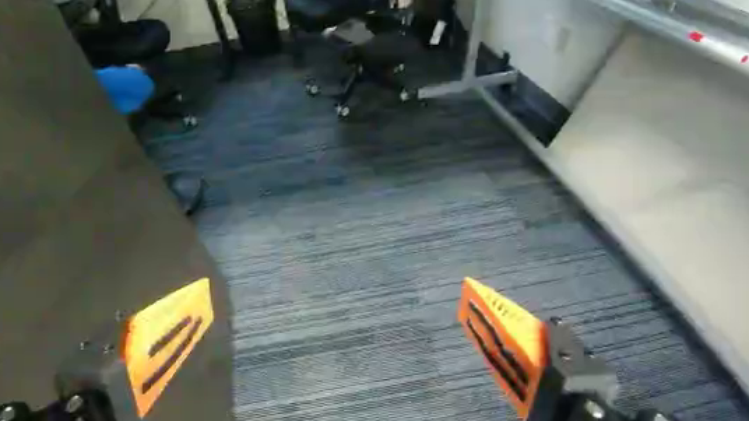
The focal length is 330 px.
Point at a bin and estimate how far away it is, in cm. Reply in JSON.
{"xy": [252, 10], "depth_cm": 243.8}
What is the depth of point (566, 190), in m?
1.302
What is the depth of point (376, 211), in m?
1.359
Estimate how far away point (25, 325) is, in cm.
36.8
